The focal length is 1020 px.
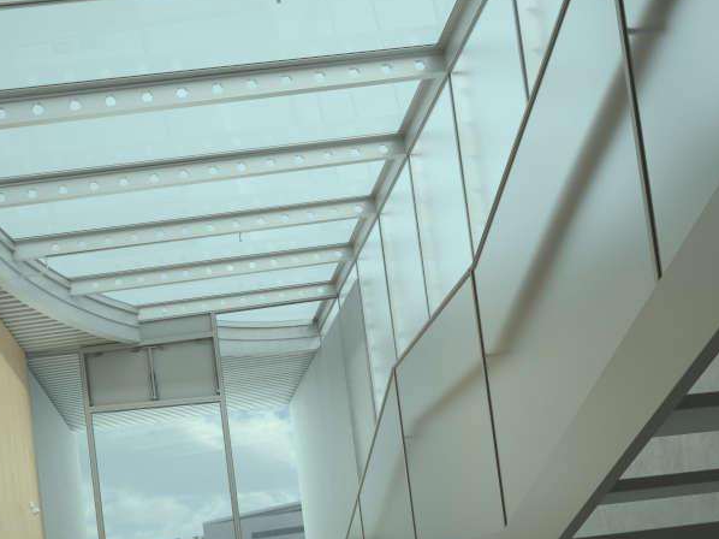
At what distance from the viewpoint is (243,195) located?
12209mm

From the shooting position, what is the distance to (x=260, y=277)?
50.4 ft

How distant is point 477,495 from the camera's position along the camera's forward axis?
160 inches

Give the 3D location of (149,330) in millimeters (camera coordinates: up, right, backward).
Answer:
(-908, -3143, -15582)

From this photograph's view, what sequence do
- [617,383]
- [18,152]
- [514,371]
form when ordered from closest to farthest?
[617,383], [514,371], [18,152]

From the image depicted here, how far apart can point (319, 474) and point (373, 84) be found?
7.22m

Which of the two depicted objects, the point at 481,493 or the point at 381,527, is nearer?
the point at 481,493

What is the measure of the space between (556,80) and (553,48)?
86 mm

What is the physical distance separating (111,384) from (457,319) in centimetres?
1184

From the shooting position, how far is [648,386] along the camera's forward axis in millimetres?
2552

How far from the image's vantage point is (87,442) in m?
14.9

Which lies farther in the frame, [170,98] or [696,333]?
[170,98]

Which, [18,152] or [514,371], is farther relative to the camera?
[18,152]

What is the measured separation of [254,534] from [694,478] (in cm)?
1239

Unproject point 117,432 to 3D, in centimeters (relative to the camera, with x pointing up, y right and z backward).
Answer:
(-235, -358, -1498)

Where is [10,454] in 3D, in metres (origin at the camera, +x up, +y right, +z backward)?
(-2.20, -4.28, -12.32)

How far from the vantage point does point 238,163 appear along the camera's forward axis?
11.1 m

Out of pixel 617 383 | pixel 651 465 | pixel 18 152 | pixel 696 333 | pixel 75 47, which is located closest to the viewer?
pixel 696 333

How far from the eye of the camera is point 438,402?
4.59m

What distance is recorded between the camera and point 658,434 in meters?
3.10

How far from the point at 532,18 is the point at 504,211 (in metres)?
4.45

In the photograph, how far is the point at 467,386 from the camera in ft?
13.6

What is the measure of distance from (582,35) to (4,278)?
32.1 feet
